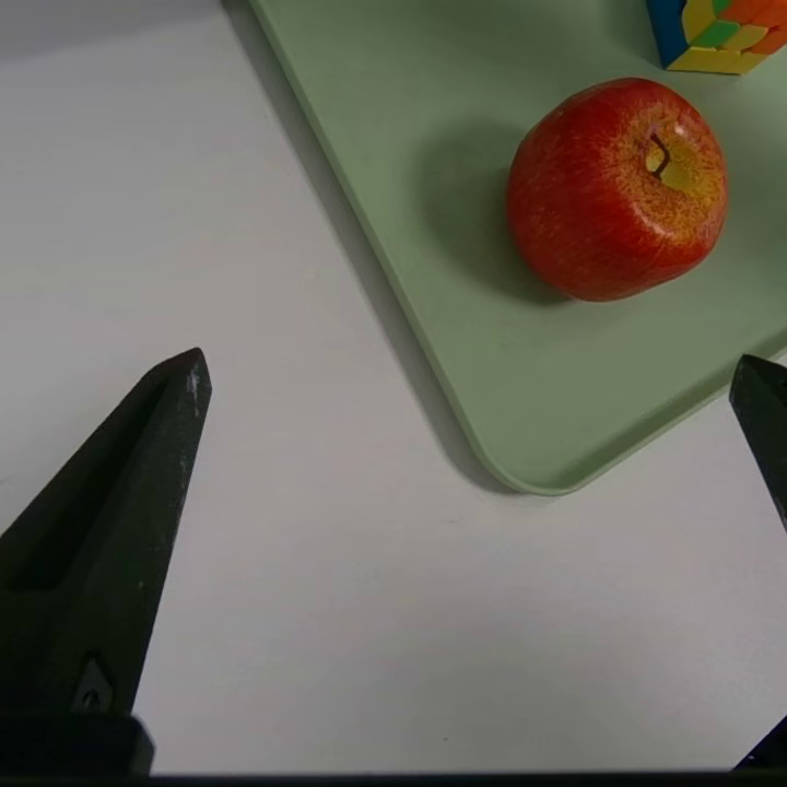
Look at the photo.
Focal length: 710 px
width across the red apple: 3.1in.
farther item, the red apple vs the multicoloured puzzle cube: The multicoloured puzzle cube.
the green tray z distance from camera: 11.3in.
